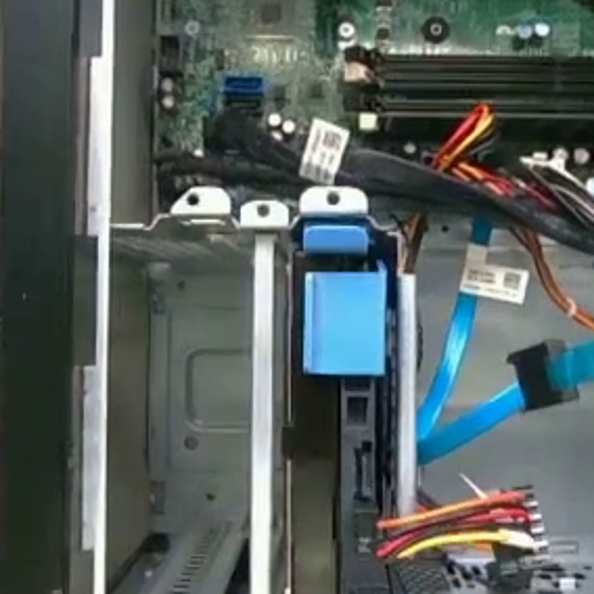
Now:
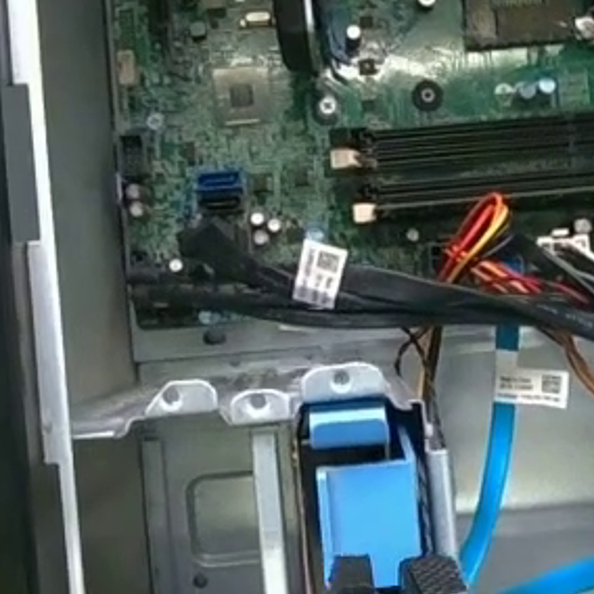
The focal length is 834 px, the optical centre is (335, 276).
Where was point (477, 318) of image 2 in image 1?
[458, 208]
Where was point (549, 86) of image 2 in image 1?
[543, 31]
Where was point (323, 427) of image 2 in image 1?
[314, 234]
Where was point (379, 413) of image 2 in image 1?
[362, 230]
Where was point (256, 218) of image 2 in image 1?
[273, 120]
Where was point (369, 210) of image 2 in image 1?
[373, 119]
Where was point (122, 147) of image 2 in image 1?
[161, 46]
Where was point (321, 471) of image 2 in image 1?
[309, 276]
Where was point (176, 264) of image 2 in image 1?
[199, 152]
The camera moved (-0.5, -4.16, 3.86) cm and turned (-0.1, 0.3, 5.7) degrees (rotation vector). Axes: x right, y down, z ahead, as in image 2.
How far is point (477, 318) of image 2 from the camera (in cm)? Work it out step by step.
Match in image 1: (458, 208)
Lens distortion: small
With the camera's turn undone = (458, 208) rotated by (0.1, -0.3, -5.7) degrees = (446, 195)
Shift in y = 195 − 318 = -123 px
Pixels from centre = 195 − 276 = -81 px
Depth = (focal length × move down − pixels from centre × move ahead) ÷ shift = (834 × (-4.16) − (-81) × 3.86) ÷ (-123) = (-3469.44 − (-312.66)) ÷ (-123) = -3156.78 ÷ (-123) = 25.7 cm
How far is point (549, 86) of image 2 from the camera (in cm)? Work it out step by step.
Match in image 1: (543, 31)
Lens distortion: small
With the camera's turn undone = (543, 31) rotated by (0.1, -0.3, -5.7) degrees = (513, 10)
Shift in y = 10 − 86 = -76 px
Pixels from centre = 10 − 276 = -266 px
Depth = (focal length × move down − pixels from centre × move ahead) ÷ shift = (834 × (-4.16) − (-266) × 3.86) ÷ (-76) = (-3469.44 − (-1026.76)) ÷ (-76) = -2442.68 ÷ (-76) = 32.1 cm
